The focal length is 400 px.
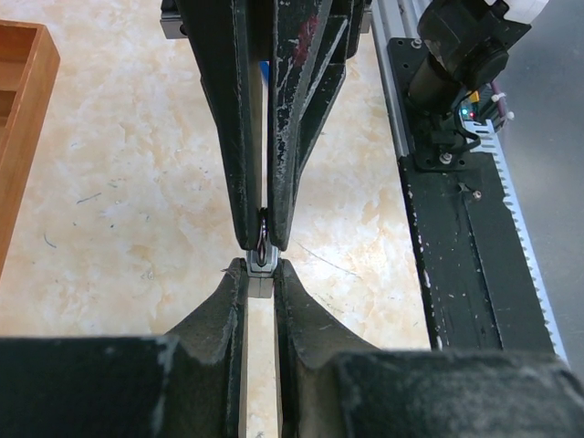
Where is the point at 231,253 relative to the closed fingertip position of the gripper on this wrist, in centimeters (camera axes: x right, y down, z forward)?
(-4.9, 1.4, 23.4)

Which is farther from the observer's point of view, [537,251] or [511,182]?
[511,182]

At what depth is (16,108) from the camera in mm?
348

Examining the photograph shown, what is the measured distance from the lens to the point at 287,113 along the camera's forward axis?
0.342ft

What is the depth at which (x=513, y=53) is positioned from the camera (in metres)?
0.566

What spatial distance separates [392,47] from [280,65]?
1.564 ft

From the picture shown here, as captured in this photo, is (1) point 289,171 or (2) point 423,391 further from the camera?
(1) point 289,171

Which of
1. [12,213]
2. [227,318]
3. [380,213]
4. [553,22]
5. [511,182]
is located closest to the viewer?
[227,318]

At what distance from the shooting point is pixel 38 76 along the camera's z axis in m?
0.384

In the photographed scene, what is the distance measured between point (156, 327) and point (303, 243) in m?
0.161

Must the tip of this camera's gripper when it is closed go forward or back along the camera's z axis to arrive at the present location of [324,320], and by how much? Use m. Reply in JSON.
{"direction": "back", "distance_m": 0.059}

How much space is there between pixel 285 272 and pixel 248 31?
0.071 metres

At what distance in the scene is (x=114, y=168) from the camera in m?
0.394

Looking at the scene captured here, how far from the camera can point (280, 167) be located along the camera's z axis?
4.30 inches

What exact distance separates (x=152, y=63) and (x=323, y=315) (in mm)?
452

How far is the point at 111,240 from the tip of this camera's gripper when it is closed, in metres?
0.270

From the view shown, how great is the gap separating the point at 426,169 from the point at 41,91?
424 mm

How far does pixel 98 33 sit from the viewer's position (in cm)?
45.9

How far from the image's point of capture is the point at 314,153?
44.6cm

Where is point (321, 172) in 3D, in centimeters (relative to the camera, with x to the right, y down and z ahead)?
(3.2, -5.1, 43.8)

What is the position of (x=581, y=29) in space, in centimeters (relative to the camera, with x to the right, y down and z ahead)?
(42.7, -28.0, 61.1)

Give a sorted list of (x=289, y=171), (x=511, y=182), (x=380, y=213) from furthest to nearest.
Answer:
(x=511, y=182) → (x=380, y=213) → (x=289, y=171)

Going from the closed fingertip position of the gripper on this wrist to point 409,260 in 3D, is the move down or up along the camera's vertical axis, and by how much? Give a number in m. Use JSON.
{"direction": "down", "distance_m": 0.023}

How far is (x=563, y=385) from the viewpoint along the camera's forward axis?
0.110 feet

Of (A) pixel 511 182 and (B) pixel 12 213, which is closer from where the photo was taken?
(B) pixel 12 213

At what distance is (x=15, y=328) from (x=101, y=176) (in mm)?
160

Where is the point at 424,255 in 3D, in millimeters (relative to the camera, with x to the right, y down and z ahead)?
(137, 37, 420)
